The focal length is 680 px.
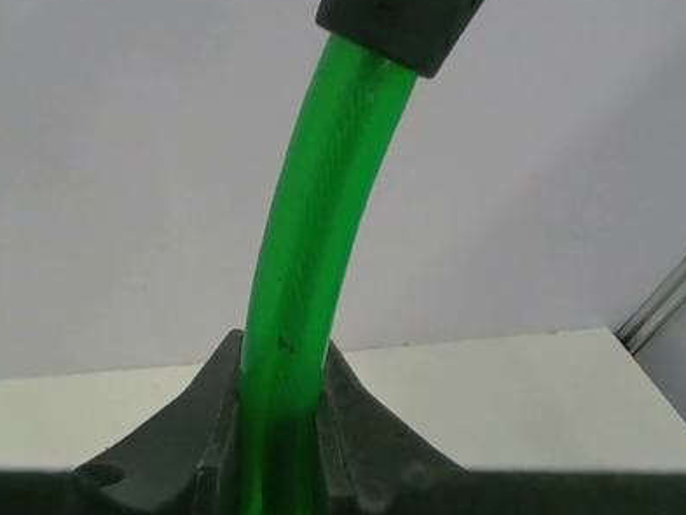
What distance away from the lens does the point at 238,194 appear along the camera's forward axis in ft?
1.685

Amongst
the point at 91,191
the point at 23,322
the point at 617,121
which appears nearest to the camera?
the point at 91,191

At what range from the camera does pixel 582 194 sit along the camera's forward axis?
689mm

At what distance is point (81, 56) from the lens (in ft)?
1.277

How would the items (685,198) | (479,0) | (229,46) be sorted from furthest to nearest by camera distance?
1. (685,198)
2. (229,46)
3. (479,0)

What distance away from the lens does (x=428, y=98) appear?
52.0 centimetres

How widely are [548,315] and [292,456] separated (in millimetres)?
790

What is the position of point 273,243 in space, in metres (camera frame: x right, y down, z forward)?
(-0.010, -0.002, 0.092)

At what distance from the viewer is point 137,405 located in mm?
586

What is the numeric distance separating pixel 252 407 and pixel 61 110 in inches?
14.42

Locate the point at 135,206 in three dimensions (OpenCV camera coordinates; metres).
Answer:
(-0.151, -0.037, 0.484)

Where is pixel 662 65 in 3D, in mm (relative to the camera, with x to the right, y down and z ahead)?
(272, -164, 598)

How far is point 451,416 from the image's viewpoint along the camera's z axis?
0.709 metres

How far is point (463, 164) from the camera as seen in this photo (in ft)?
1.929

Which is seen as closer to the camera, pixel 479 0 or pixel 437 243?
pixel 479 0

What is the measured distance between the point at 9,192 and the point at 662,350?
824 mm

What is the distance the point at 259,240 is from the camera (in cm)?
55.6

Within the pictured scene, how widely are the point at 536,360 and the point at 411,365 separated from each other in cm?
17.9

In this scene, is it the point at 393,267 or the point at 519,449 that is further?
the point at 519,449

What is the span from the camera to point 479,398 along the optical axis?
744mm

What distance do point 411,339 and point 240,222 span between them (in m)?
0.301

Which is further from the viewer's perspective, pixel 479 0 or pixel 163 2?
pixel 163 2
